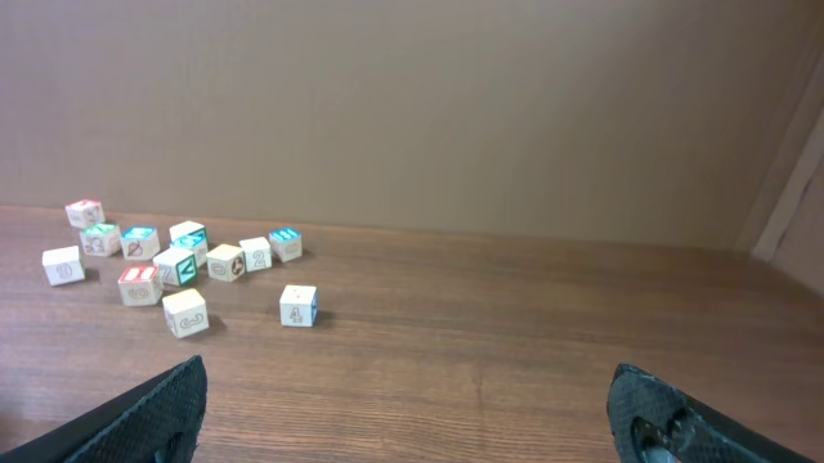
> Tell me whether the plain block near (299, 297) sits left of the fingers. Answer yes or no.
yes
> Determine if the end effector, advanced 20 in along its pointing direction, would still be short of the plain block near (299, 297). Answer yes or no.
no
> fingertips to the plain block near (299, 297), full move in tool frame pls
4.2 in left, 6.2 in down and 10.6 in forward
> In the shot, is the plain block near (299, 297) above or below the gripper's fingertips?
above
